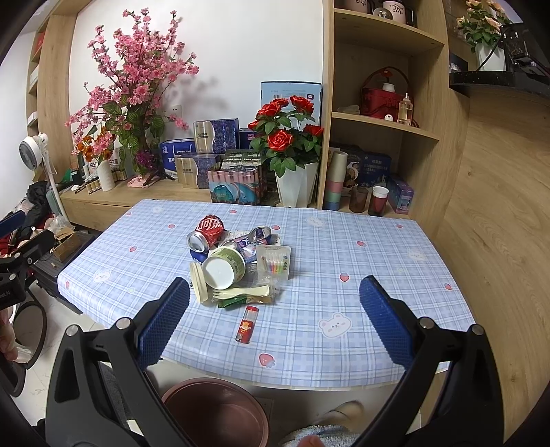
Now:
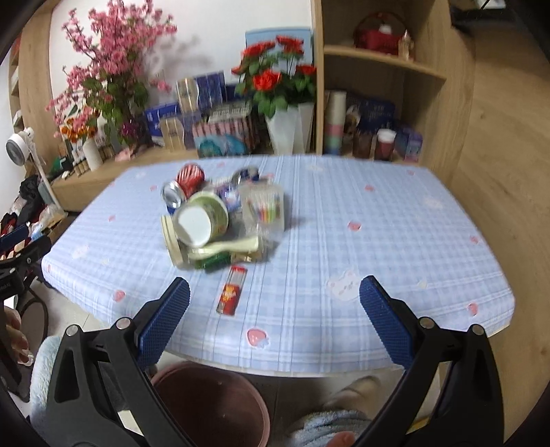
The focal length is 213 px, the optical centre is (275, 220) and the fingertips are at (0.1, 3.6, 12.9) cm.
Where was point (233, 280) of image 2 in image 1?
[248, 317]
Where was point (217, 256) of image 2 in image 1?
[236, 298]
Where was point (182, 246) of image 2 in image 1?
[208, 288]
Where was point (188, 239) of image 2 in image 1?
[214, 284]
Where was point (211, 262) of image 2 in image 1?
[231, 303]
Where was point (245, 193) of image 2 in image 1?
[261, 252]
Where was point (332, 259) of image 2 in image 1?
[325, 304]
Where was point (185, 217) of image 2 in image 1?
[211, 265]
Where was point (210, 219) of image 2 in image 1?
[233, 270]
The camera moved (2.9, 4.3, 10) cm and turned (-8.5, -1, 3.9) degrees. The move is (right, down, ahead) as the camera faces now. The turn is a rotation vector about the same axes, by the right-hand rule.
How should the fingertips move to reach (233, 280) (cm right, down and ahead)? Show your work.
Same point in image 1: (248, 317)
Lens distortion: small
Corrected for the turn = (248, 317) rotated by (8.5, 1, -3.9) degrees = (258, 282)
Disparity in x = 258 − 233 = 25 px
Pixels from centre = 258 − 275 = -17 px
Depth = (focal length × move right − pixels from centre × move ahead) ÷ disparity = (213 × 2.9 − (-17) × 10) ÷ 25 = (617.7 − (-170)) ÷ 25 = 787.7 ÷ 25 = 31.5 cm
Right of the camera ≈ -6.5 cm
Down from the camera ≈ 9.3 cm
Offset = (right, down, depth) − fingertips = (-6.5, 9.3, 31.5) − (0.1, 3.6, 12.9) = (-6.6, 5.7, 18.6) cm
If I closed now, would that point be between the fingertips? no
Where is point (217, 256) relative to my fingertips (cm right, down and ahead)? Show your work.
Same point in image 1: (236, 298)
Lens distortion: small
Corrected for the turn = (236, 298) rotated by (8.5, 1, -3.9) degrees = (245, 266)
Disparity in x = 245 − 217 = 28 px
Pixels from centre = 245 − 275 = -30 px
Depth = (focal length × move right − pixels from centre × move ahead) ÷ disparity = (213 × 2.9 − (-30) × 10) ÷ 28 = (617.7 − (-300)) ÷ 28 = 917.7 ÷ 28 = 32.8 cm
Right of the camera ≈ -9.3 cm
Down from the camera ≈ 5.8 cm
Offset = (right, down, depth) − fingertips = (-9.3, 5.8, 32.8) − (0.1, 3.6, 12.9) = (-9.4, 2.2, 19.9) cm
If I closed now, would that point be between the fingertips? no
